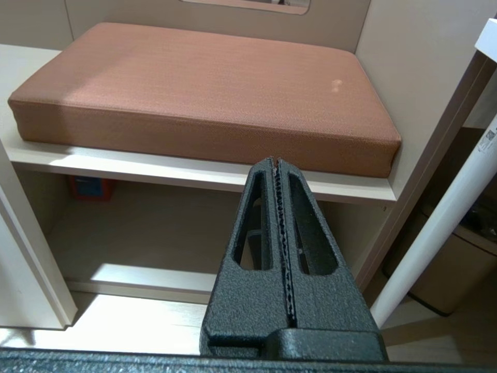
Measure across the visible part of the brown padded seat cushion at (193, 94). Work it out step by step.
True size ≈ 66.1 cm
Opposite edges: (30, 77), (387, 115)
Size in the image = √((387 − 30)² + (115 − 77)²) = 359 px
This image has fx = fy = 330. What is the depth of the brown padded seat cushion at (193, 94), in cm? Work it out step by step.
Distance = focal length × true size ÷ size in the image = 330 × 66.1 ÷ 359 = 60.8 cm
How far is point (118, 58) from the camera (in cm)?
68.2
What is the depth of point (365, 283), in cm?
74.5
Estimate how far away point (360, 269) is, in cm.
71.6
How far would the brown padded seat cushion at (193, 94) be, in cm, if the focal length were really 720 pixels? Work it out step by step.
Distance = focal length × true size ÷ size in the image = 720 × 66.1 ÷ 359 = 132.6 cm
